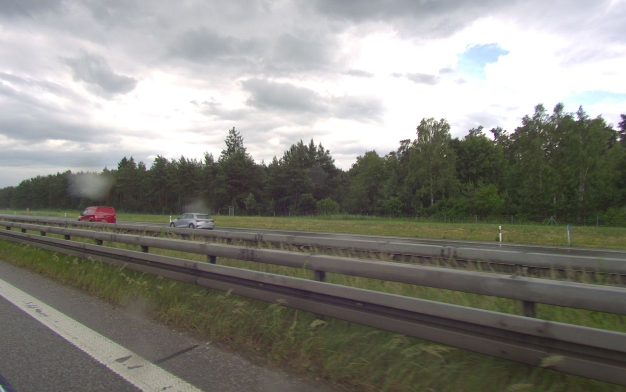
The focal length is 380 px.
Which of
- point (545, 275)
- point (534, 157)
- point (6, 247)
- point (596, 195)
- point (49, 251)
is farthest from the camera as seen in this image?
point (534, 157)

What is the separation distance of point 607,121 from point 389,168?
96.8ft

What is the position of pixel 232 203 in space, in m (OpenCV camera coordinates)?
(-16.43, 1.47, 76.13)

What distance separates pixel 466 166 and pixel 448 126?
13.0 metres

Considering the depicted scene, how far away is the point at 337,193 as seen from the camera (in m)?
69.2

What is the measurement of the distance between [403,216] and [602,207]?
21.9m

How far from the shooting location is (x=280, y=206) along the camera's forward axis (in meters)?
71.6

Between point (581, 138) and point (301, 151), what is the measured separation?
41.4m

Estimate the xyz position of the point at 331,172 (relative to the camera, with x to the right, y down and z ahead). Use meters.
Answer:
(3.44, -4.19, 70.33)

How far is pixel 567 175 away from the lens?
40800 millimetres

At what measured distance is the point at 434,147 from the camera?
51.0m

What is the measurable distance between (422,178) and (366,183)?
659 inches

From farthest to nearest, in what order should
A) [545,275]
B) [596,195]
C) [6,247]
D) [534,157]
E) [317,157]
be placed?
[317,157], [534,157], [596,195], [6,247], [545,275]

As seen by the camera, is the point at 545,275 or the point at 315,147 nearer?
the point at 545,275

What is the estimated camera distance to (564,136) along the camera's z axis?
1668 inches

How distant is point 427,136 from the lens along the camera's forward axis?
52.3m

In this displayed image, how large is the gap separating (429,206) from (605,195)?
2146 centimetres

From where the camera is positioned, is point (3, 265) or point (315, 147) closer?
point (3, 265)

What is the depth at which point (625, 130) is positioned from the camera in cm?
7055

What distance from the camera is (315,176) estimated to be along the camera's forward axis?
69365 mm

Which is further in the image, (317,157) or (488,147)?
(317,157)

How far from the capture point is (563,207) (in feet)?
133

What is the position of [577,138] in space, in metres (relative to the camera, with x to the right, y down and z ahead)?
(27.49, -5.86, 40.44)
